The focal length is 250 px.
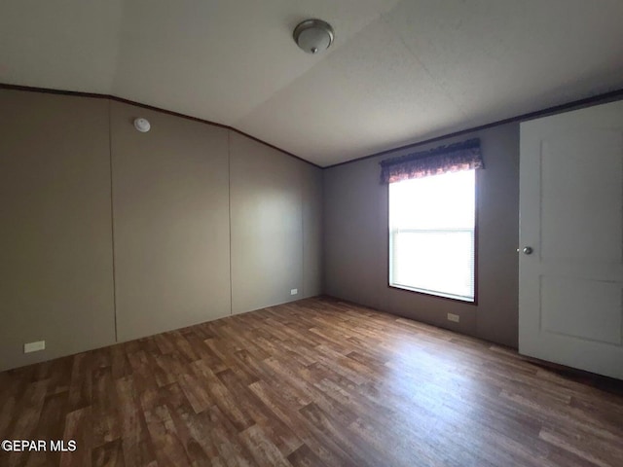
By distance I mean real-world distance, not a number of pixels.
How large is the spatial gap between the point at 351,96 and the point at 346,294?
292 cm

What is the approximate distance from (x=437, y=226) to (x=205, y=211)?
2.93m

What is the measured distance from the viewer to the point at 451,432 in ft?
4.76

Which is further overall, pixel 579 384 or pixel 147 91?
pixel 147 91

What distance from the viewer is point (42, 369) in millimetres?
2154

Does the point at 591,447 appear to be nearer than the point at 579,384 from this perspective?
Yes

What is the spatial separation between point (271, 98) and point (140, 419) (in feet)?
9.32

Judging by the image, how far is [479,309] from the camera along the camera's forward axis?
270cm

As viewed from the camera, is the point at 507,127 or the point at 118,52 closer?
the point at 118,52

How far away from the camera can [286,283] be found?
402cm

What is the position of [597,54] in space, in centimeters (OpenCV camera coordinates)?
(192, -120, 168)

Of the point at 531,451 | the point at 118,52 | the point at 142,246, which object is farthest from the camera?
the point at 142,246

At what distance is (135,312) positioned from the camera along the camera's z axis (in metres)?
2.73

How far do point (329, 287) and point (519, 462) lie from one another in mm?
3290

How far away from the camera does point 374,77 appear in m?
2.11

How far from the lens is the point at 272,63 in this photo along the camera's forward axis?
2.04 meters

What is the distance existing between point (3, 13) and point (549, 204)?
4067 millimetres

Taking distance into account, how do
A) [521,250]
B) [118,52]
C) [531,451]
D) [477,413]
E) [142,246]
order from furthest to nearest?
[142,246], [521,250], [118,52], [477,413], [531,451]

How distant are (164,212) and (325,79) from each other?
226 cm

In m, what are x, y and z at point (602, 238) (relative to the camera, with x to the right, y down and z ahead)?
(2.24, 0.04, 1.93)

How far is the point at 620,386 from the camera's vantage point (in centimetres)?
184

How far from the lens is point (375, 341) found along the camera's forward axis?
262cm

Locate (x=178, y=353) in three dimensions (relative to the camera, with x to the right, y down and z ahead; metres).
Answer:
(-1.28, 1.16, 2.41)
